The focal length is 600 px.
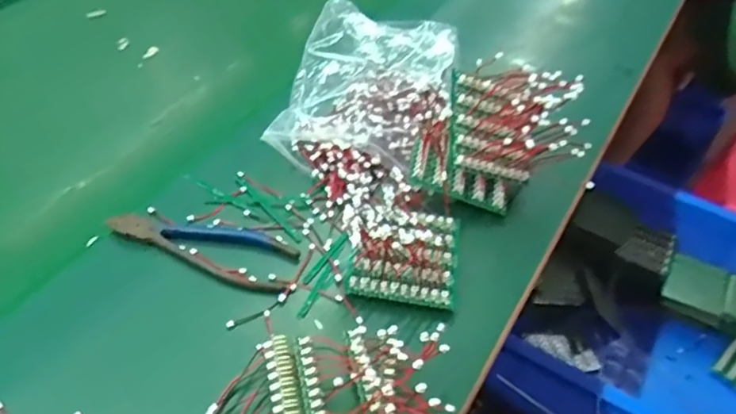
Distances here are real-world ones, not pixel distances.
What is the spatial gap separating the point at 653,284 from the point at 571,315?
0.418 ft

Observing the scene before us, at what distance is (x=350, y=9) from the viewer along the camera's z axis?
2.061 ft

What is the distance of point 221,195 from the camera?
50.3 centimetres

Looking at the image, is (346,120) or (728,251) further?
(728,251)

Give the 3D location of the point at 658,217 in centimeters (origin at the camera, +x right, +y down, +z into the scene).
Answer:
(44.8, 1.7, 93.0)

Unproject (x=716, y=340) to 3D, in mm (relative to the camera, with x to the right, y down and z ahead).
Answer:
(515, 198, 892)

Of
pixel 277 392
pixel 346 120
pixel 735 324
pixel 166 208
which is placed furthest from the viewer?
pixel 735 324

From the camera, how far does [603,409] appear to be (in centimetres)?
67.7

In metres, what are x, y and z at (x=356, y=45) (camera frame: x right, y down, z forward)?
(-0.012, -0.168, 0.629)

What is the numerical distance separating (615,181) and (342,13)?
1.757ft

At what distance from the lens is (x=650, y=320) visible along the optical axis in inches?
35.04

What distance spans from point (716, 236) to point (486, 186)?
0.565 meters

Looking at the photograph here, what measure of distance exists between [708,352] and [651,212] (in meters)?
0.221

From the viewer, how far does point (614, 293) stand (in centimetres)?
87.1

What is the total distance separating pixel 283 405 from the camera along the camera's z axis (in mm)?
377

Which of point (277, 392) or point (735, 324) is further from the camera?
point (735, 324)

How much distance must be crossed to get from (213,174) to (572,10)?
508mm

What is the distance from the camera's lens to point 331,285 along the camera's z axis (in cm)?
45.0

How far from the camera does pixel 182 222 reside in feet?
1.590

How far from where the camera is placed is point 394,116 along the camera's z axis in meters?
0.565

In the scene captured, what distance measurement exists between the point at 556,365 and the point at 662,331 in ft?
1.010

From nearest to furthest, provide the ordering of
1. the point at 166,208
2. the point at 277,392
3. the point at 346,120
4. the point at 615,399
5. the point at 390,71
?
the point at 277,392, the point at 166,208, the point at 346,120, the point at 390,71, the point at 615,399

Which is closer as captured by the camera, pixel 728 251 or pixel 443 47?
pixel 443 47
